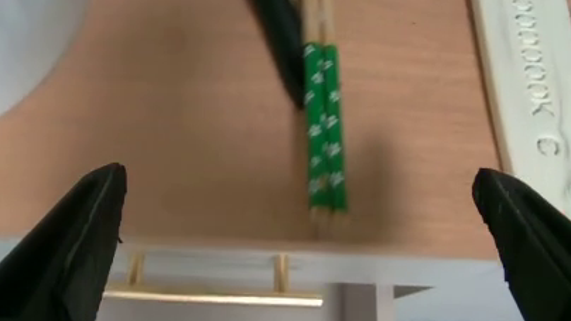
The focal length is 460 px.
point x=61, y=14 distance to camera ... 185 mm
depth reading for point x=185, y=166 ... 195 mm
point x=359, y=48 behind point x=390, y=258 (depth) ... 38 mm
viewer distance to point x=400, y=190 ... 202 mm
distance camera to point x=451, y=133 ... 214 mm
point x=451, y=133–point x=61, y=14 distance ... 173 mm
